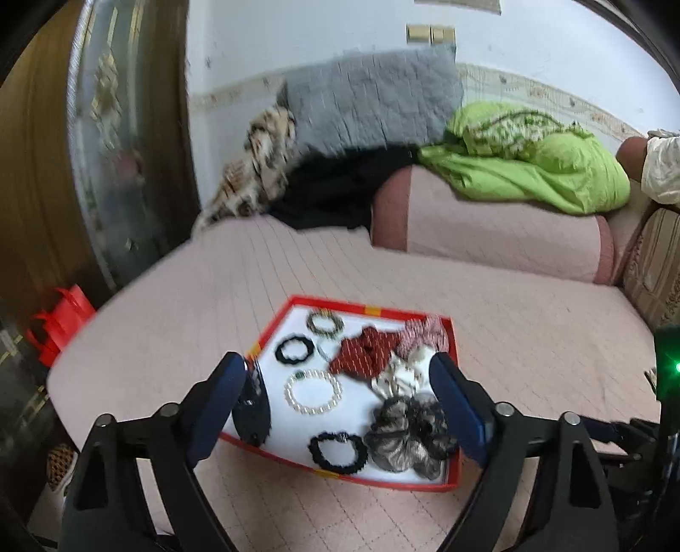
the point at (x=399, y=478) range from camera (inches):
7.8
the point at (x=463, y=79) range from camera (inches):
22.7
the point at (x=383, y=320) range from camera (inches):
16.1
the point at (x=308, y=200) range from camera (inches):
28.8
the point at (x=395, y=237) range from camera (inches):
26.3
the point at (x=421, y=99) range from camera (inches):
23.4
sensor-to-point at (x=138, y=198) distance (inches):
31.1
